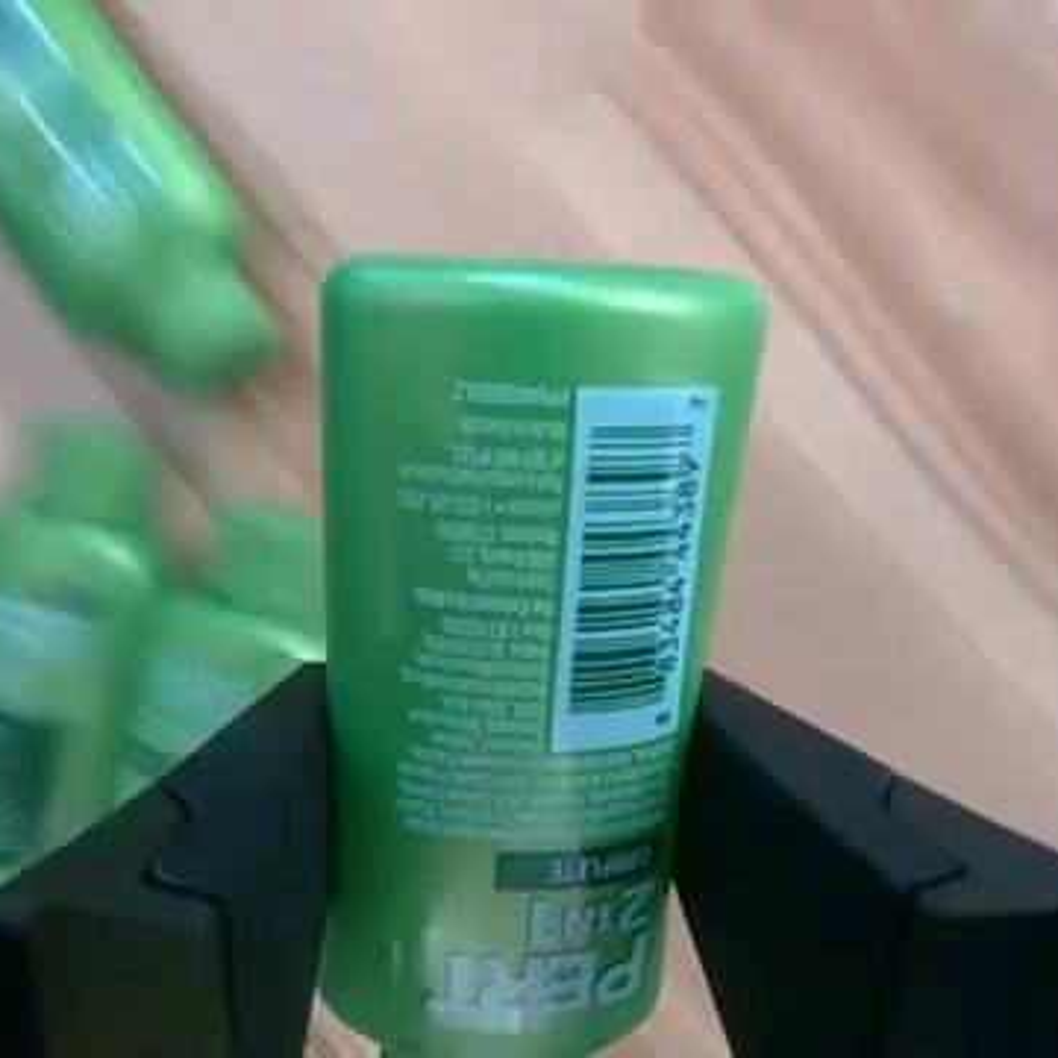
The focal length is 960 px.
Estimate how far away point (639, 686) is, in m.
0.081
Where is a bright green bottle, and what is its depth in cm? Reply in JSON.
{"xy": [530, 592], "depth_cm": 7.7}
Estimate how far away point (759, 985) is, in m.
0.078
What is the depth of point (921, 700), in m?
0.159
